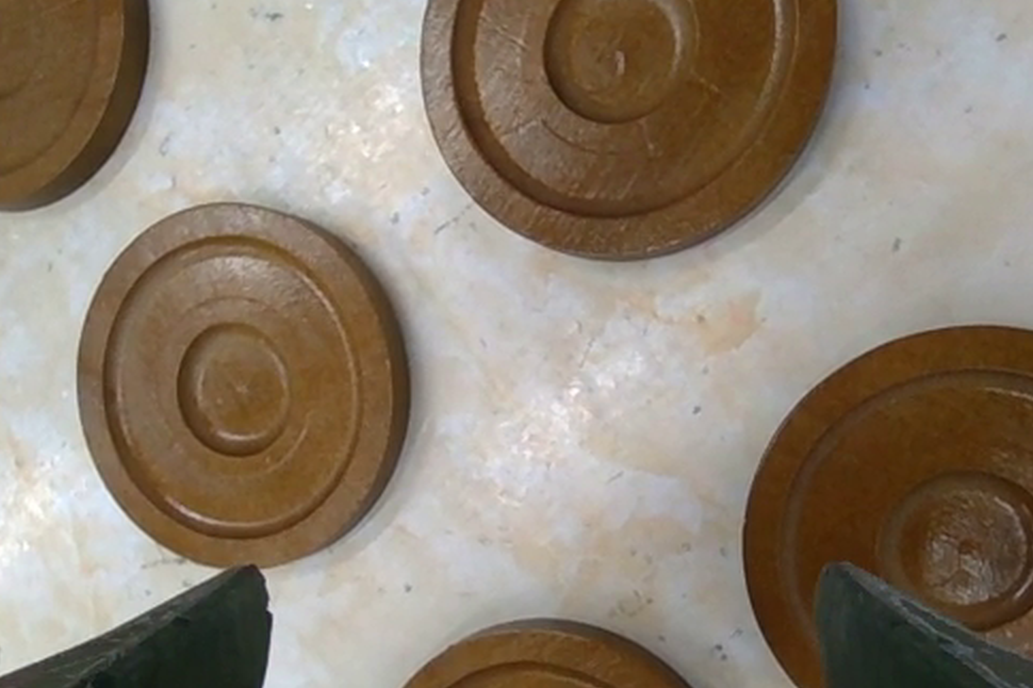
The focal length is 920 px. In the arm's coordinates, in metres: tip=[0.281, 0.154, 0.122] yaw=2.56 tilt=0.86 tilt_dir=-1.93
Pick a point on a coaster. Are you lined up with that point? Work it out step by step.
Coaster: pixel (987, 469)
Going straight down, the gripper lands at: (647, 519)
Error right in the image ≈ 0.086 m
Error up in the image ≈ 0.016 m
Image right, in the arm's axes = (cos(yaw), sin(yaw)) = (cos(2.56), sin(2.56)) = (-0.836, 0.549)
Image up, in the arm's axes = (-sin(yaw), cos(yaw)) = (-0.549, -0.836)
Move = error right * image right + error up * image up = 0.086 * (-0.836, 0.549) + 0.016 * (-0.549, -0.836) = (-0.081, 0.034) m
New position = tip + move = (0.281, 0.154) + (-0.081, 0.034) = (0.200, 0.188) m
Distance to move = sqrt((-0.081)^2 + 0.034^2) = 0.088 m
Lined up (within 0.02 m)? 0.088 >= 0.02, so no
